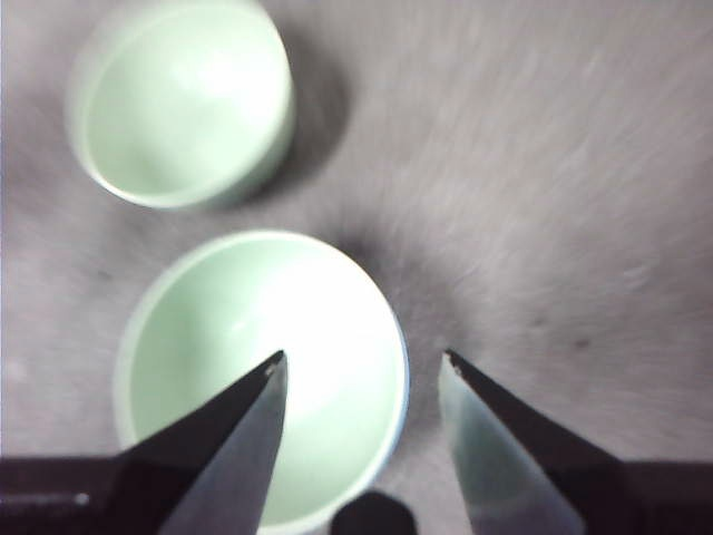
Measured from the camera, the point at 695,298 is 26.3 cm away.
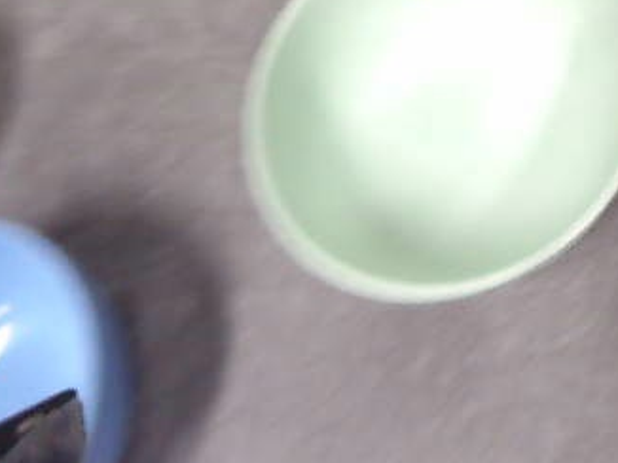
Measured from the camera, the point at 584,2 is 27.8 cm away.
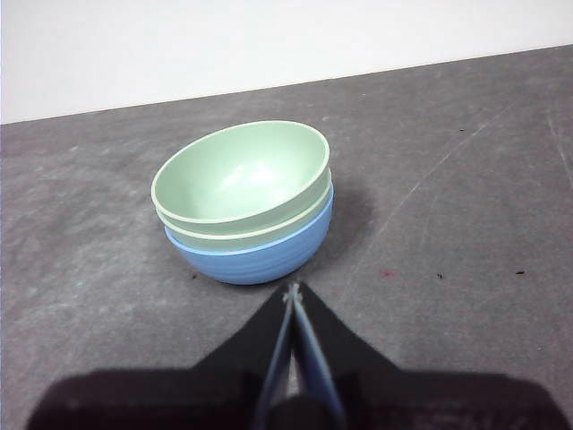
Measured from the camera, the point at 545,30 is 61.4 cm away.
